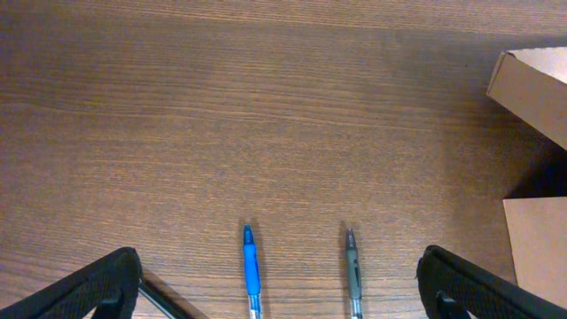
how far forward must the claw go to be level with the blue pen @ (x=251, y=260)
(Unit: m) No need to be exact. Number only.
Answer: 0.11
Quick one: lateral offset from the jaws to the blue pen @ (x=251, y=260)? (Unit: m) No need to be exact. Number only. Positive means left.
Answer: +0.03
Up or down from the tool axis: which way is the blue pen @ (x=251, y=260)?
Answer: down
